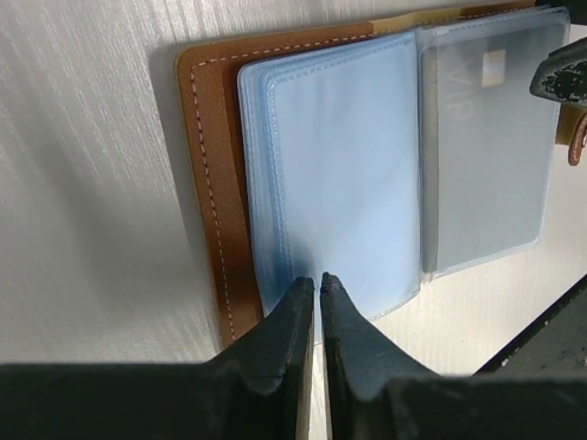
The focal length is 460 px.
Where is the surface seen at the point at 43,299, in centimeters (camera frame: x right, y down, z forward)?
(-5.8, 1.9, 11.0)

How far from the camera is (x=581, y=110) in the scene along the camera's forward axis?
173 millimetres

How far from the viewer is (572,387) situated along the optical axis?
0.032 metres

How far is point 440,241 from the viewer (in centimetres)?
17.4

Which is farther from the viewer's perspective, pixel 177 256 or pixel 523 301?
pixel 523 301

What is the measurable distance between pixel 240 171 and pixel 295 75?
0.093 ft

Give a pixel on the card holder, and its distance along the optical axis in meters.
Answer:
(212, 179), 0.118 meters

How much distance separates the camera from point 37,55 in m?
0.093

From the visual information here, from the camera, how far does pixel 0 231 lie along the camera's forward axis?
0.327 ft

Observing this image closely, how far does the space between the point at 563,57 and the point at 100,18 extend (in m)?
0.120

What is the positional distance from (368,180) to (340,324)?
5.8 cm

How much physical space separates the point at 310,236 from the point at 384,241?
33 millimetres

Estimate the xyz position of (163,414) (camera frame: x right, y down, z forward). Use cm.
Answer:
(-0.9, 1.4, 3.2)

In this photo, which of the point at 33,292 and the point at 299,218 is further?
the point at 299,218

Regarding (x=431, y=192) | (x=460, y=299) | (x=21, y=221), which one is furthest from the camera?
(x=460, y=299)

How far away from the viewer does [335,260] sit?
0.149 metres

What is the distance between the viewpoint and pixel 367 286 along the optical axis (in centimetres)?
16.2

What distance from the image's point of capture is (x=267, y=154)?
0.121 m
